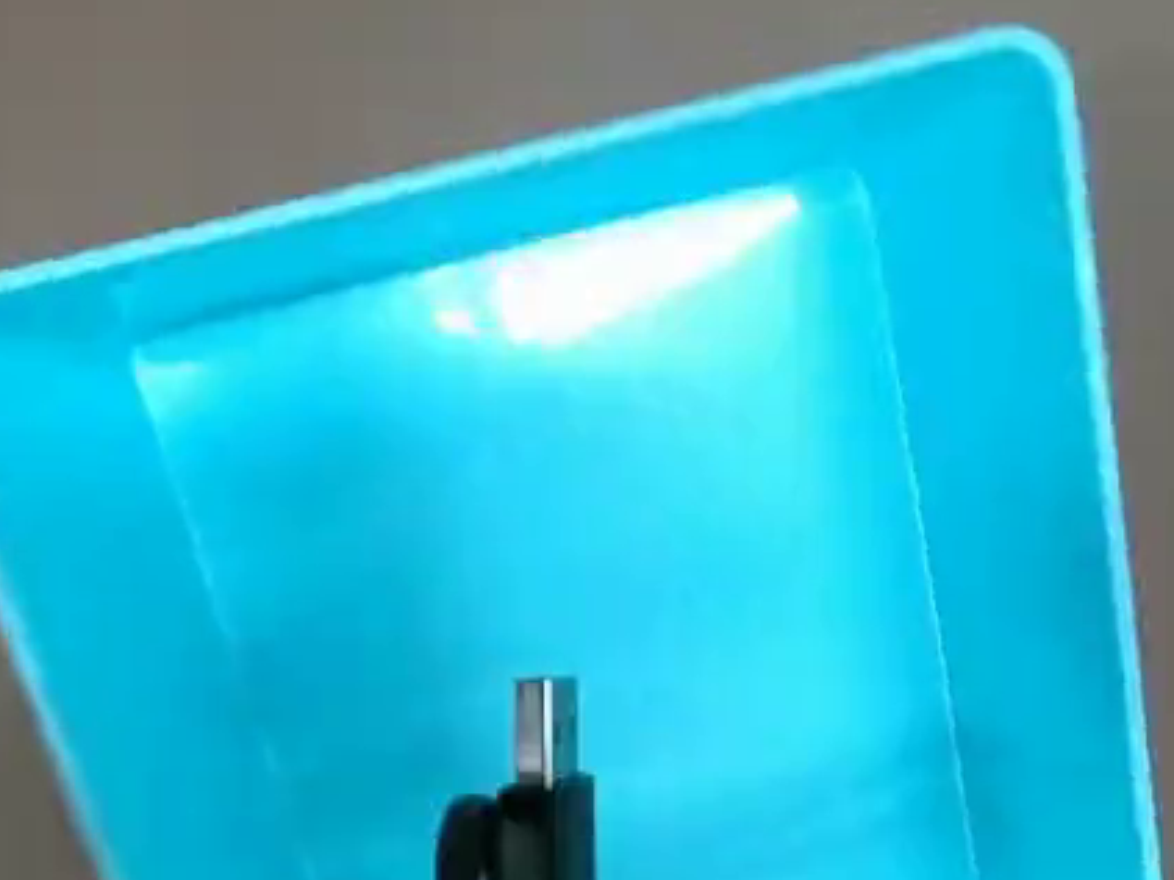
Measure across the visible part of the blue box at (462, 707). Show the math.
Actual size ~ 24.2 cm
Endpoints: (54, 753), (1132, 632)
Size in pixels = sqrt((1132 - 54)**2 + (753 - 632)**2) = 1085 px
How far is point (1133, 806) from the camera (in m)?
0.251
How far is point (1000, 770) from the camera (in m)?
0.320
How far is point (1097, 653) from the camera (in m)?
0.249
